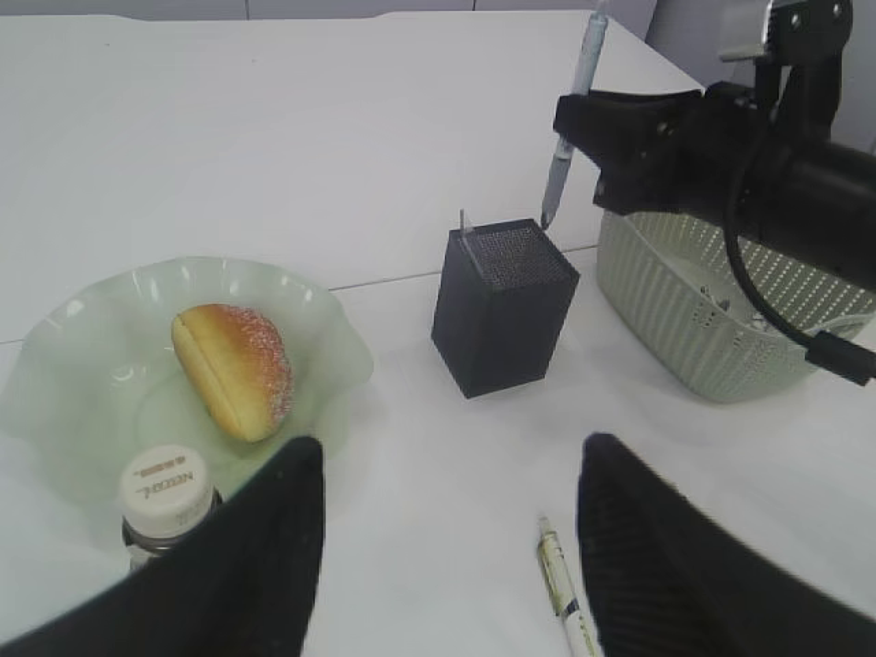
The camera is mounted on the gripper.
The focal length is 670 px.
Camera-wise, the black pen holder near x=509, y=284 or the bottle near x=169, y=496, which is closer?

The bottle

